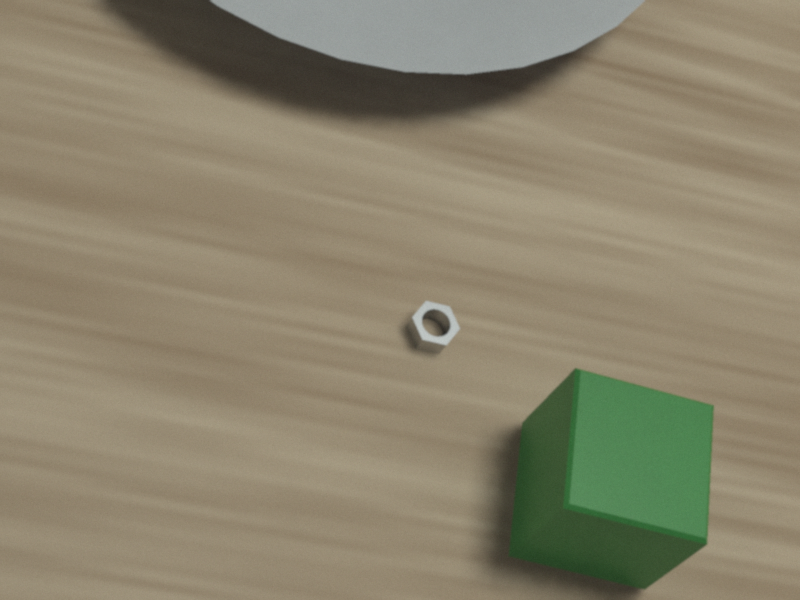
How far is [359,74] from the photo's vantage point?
0.46 meters

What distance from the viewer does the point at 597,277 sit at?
451mm

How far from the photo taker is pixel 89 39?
1.427 feet

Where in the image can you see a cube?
[613, 480]

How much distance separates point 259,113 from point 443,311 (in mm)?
62

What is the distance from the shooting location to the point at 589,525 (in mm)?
392

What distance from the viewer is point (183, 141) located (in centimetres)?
43.1

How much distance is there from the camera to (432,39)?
44.5 cm

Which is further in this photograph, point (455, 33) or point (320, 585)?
point (455, 33)

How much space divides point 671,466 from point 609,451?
0.01m

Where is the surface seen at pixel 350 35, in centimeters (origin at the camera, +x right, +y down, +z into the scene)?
(-1.1, -5.9, 43.6)

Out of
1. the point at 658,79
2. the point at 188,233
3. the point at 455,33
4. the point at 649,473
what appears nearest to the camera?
the point at 649,473

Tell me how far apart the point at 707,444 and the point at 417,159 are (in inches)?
3.85

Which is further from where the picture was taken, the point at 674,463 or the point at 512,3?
the point at 512,3

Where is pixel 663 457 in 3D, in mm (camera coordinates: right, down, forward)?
(54, 32, 398)

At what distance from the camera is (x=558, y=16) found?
458 mm

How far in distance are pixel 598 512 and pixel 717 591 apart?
0.05m

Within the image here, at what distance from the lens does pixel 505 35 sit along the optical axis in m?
0.45
